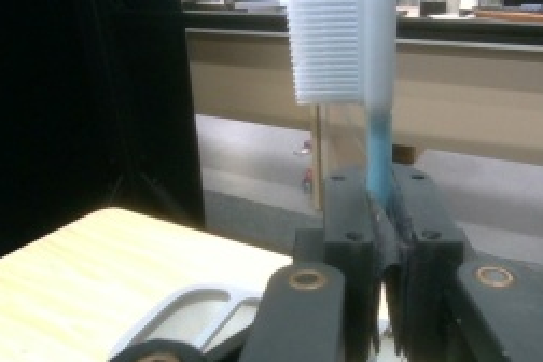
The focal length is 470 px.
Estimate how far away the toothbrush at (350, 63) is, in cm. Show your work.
Physical span ≈ 1.9 cm
Opposite edges: (294, 63), (393, 63)
Span in the image = 393 − 294 = 99 px
Depth = focal length × physical span / span in the image = 470 × 1.9 / 99 = 9.0 cm
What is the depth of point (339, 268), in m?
0.079
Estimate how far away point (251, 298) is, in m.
0.246
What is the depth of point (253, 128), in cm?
292.9
